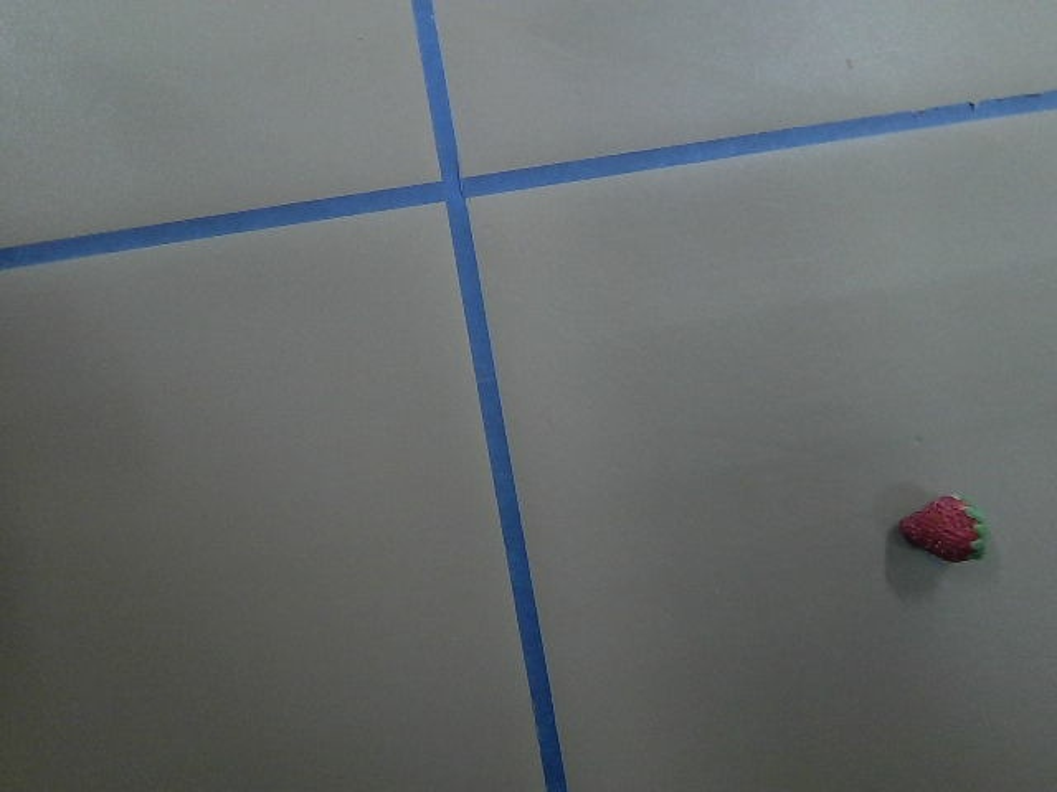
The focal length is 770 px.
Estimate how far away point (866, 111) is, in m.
0.383
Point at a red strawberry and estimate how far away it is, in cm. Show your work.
Location: (948, 528)
Opposite edges: (933, 554), (960, 499)
Size in the image = sqrt((960 - 933)^2 + (554 - 499)^2) = 61 px
Real size ≈ 2.9 cm
Depth = focal length * real size / size in the image = 770 * 2.9 / 61 = 36.6 cm
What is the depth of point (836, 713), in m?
0.375
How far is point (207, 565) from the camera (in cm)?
35.9
